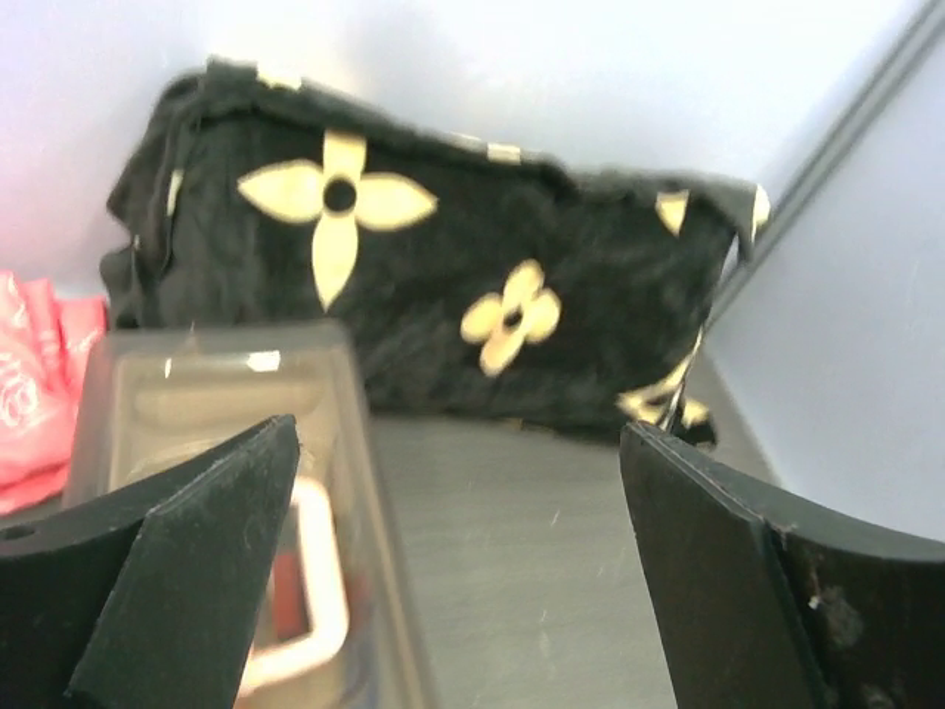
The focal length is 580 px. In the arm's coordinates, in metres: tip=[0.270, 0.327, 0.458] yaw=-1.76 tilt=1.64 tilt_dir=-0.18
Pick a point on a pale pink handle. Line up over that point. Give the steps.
Pale pink handle: pixel (270, 665)
Where the gripper would land: (378, 694)
Offset right in the image: about -0.059 m
Offset up in the image: about 0.004 m
Image right, in the arm's axes = (cos(yaw), sin(yaw)) = (cos(-1.76), sin(-1.76)) = (-0.188, -0.982)
Image up, in the arm's axes = (-sin(yaw), cos(yaw)) = (0.982, -0.188)
Move = offset right * image right + offset up * image up = -0.059 * (-0.188, -0.982) + 0.004 * (0.982, -0.188) = (0.015, 0.057) m
New position = tip + move = (0.270, 0.327) + (0.015, 0.057) = (0.285, 0.384) m
Length of the move = sqrt(0.015^2 + 0.057^2) = 0.059 m
Already lined up (within 0.02 m)? 0.059 >= 0.02, so no
